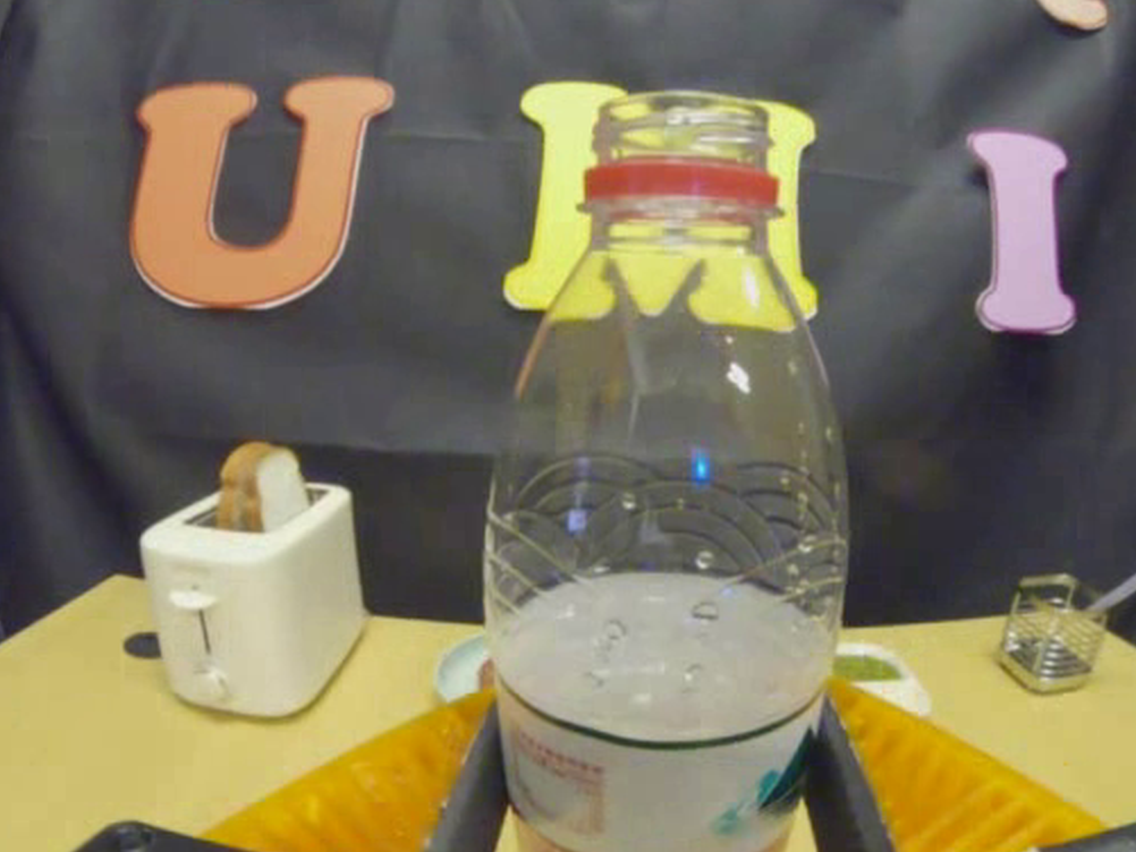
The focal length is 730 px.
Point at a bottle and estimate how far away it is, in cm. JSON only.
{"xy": [674, 483], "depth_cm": 10.1}
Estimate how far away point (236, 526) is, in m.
0.487
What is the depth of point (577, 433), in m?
0.104
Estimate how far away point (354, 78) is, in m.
0.695
